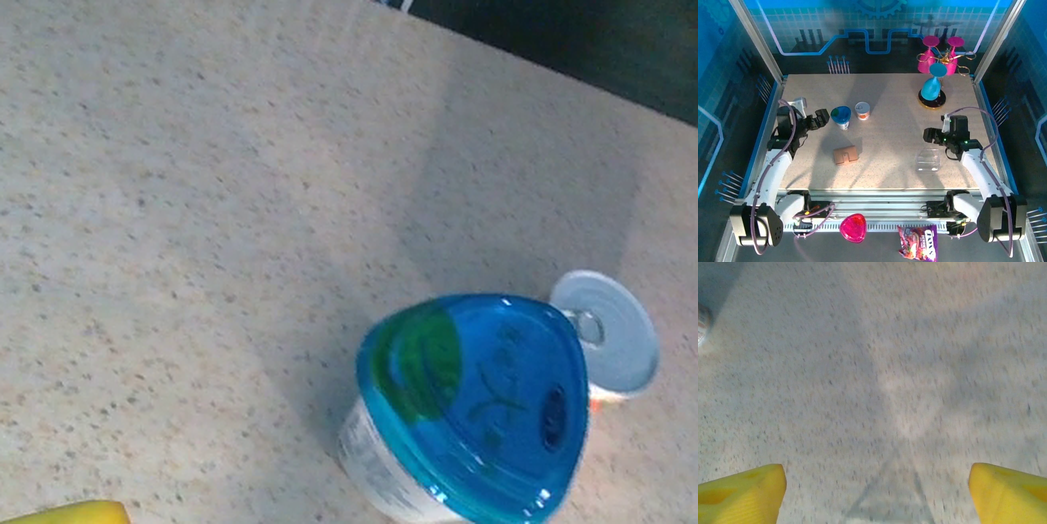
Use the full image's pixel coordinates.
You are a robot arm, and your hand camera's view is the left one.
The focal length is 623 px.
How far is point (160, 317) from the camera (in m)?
0.30
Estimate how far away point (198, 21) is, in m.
0.41
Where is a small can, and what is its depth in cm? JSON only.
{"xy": [609, 336], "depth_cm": 34.4}
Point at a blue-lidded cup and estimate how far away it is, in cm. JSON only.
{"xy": [471, 412], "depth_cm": 22.8}
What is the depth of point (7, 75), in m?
0.33
